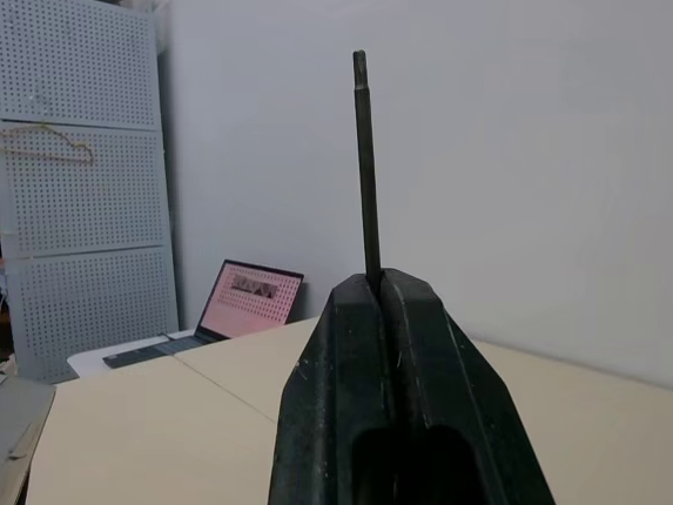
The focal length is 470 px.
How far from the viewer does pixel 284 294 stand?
3.506 feet

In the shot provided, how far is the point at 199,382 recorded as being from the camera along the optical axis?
613 mm

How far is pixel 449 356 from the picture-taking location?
0.07 m

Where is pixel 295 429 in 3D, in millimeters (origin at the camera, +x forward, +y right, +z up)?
(61, -5, -23)

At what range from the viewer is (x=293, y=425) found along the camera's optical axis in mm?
62

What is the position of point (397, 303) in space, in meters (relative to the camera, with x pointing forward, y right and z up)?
(0.079, 0.010, -0.009)

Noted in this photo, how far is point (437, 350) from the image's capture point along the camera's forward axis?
0.07 meters

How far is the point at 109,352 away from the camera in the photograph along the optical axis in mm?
1071

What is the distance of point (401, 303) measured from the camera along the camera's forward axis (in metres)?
0.08

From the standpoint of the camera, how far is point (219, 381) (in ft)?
2.03

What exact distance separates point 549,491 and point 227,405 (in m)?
0.54

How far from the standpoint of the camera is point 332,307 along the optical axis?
78 millimetres

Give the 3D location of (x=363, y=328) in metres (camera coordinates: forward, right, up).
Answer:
(0.073, 0.004, -0.012)
